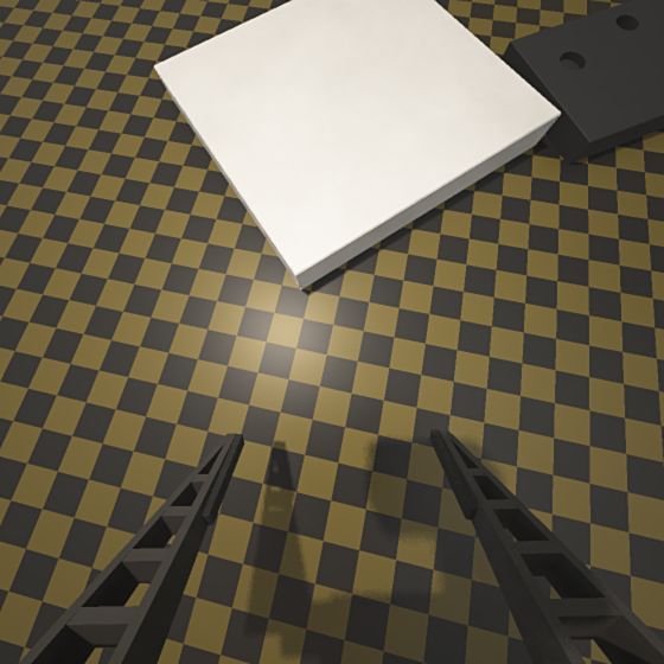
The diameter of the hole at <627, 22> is 0.015 metres.
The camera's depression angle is 78°.
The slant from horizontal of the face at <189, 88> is 0°.
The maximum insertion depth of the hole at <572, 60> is 0.004 metres.
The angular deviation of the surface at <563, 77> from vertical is 90°.
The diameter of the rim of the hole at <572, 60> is 0.016 metres.
